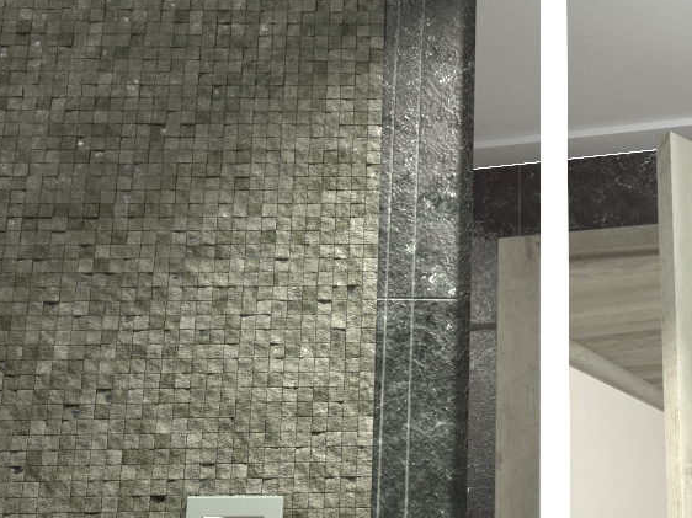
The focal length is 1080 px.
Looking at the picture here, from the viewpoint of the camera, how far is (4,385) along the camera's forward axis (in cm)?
157

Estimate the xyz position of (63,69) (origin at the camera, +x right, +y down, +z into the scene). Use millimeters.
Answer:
(-395, -271, 1707)

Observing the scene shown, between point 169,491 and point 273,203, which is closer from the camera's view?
point 169,491

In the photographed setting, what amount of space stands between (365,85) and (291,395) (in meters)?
0.47

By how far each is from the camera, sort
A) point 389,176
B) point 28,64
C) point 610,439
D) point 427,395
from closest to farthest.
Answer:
point 610,439, point 427,395, point 389,176, point 28,64

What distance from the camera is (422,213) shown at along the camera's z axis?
1557mm

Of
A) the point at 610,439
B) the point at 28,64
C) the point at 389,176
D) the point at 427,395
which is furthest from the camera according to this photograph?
the point at 28,64

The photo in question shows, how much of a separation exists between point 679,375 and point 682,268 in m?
0.15

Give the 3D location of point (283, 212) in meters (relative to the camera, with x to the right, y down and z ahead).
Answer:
(-0.08, -0.07, 1.59)

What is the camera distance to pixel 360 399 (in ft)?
4.86

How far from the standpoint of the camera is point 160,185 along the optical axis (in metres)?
1.63

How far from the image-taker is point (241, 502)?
57.1 inches

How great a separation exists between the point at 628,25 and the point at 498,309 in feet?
1.56

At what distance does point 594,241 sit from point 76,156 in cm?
74

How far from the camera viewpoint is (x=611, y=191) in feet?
4.84

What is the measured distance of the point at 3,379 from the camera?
1.57m

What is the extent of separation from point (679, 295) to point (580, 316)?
0.46 feet

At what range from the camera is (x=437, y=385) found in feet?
4.84

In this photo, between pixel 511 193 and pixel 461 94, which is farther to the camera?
pixel 461 94

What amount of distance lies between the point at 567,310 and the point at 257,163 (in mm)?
497

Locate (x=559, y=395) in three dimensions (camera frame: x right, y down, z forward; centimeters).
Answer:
(28, 18, 140)

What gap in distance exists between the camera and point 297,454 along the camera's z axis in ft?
4.83
